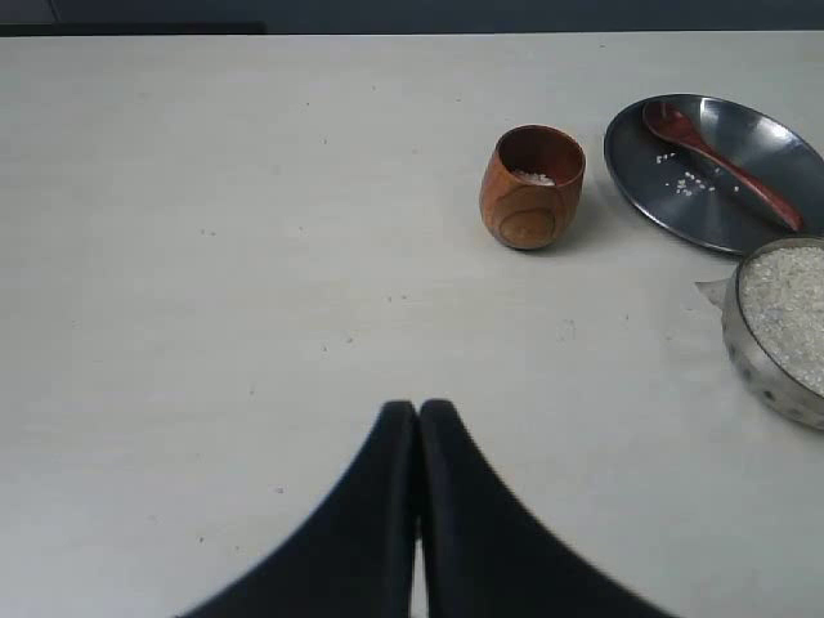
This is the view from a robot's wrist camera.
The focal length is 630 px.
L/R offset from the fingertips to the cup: Right 0.084 m.
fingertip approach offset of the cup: 0.344 m.
